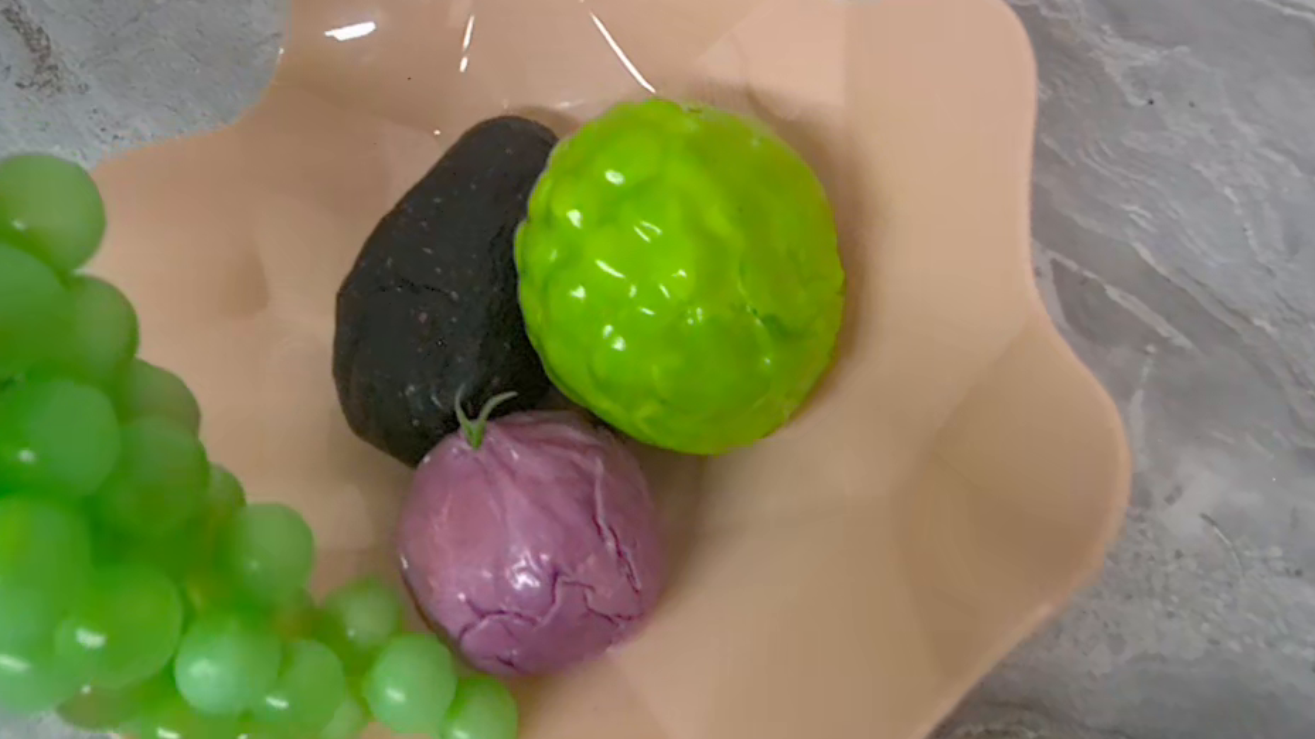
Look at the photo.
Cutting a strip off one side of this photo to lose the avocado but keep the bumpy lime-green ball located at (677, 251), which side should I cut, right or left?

left

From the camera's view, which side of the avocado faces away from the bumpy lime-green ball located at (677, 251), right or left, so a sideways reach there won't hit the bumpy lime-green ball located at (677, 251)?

left

